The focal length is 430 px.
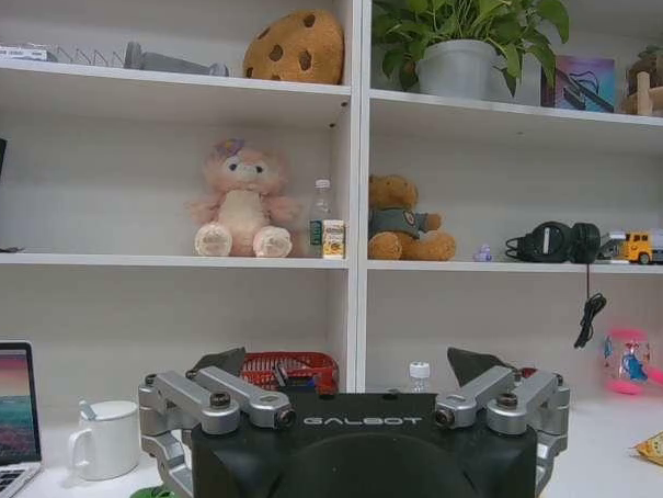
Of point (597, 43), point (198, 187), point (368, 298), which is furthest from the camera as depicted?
point (597, 43)

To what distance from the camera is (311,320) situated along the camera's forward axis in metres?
1.073

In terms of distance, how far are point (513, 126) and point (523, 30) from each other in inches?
8.15

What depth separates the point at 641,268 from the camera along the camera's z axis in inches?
39.67

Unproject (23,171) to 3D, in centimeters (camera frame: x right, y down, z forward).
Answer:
(-70.0, -17.6, 96.0)

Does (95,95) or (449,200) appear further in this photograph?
(449,200)

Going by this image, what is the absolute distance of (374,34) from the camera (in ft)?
3.246

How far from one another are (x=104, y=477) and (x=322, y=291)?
23.62 inches

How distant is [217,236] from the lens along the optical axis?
0.817 meters

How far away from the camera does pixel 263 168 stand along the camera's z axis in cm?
96.0

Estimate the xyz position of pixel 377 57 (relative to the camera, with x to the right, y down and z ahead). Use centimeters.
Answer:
(11.4, -47.6, 107.2)

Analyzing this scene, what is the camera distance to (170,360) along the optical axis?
100.7cm

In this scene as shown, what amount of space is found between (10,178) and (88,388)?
511mm

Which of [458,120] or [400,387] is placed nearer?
[458,120]

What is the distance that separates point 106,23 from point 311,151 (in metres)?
0.557

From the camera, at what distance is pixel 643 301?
126.4 cm

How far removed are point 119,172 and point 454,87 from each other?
0.782m

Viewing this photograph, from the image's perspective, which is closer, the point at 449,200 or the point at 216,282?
the point at 216,282

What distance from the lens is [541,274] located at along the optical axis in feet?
3.906

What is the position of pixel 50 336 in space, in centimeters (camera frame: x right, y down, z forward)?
(-64.2, 20.0, 96.0)

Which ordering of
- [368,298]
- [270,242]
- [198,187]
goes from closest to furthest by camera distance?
[270,242] → [198,187] → [368,298]

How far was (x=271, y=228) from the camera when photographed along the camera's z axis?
0.860 meters

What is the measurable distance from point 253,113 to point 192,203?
24.7 cm
